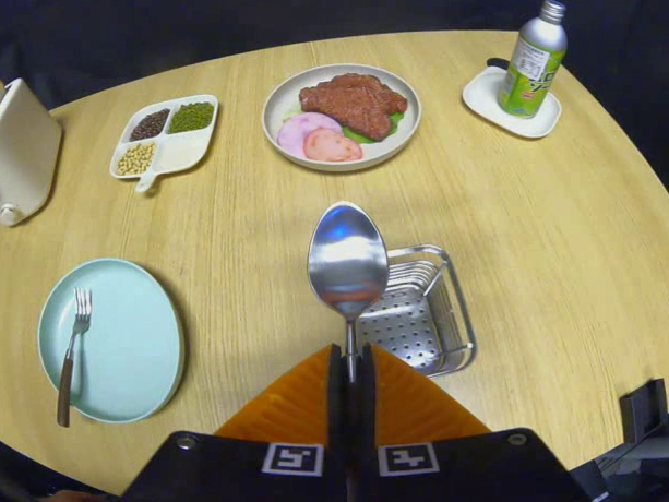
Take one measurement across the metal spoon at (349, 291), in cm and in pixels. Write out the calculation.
Physical span ≈ 3.3 cm
Opposite edges: (309, 279), (376, 300)
Span in pixels = sqrt((376 - 309)^2 + (300 - 279)^2) = 70 px
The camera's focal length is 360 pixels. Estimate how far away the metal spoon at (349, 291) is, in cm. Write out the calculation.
Depth = focal length * physical span / span in pixels = 360 * 3.3 / 70 = 17.0 cm
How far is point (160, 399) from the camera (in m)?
0.257
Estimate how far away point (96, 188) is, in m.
0.442
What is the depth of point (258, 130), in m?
0.482
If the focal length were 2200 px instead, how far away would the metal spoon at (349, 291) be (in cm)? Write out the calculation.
Depth = focal length * physical span / span in pixels = 2200 * 3.3 / 70 = 103.7 cm
